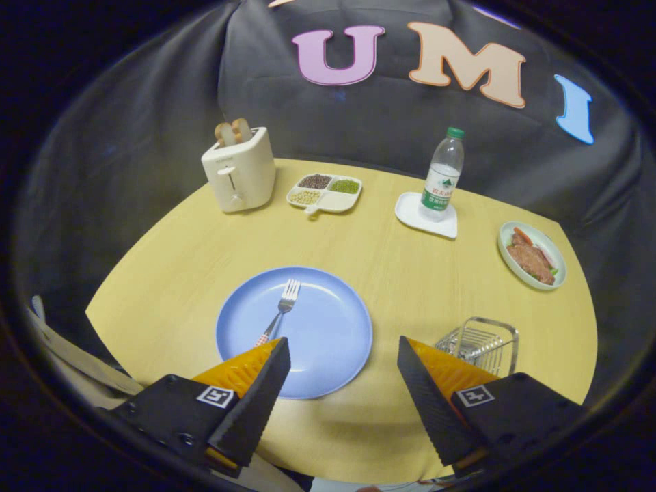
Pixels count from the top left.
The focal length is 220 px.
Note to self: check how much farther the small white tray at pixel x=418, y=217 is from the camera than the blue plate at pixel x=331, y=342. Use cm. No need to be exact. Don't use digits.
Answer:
Nineteen centimetres
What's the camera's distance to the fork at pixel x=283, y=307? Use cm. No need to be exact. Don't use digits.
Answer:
Thirty centimetres
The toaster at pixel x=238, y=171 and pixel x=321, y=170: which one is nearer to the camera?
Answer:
The toaster at pixel x=238, y=171
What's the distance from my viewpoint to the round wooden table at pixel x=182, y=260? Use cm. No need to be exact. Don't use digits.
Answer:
Thirty-nine centimetres
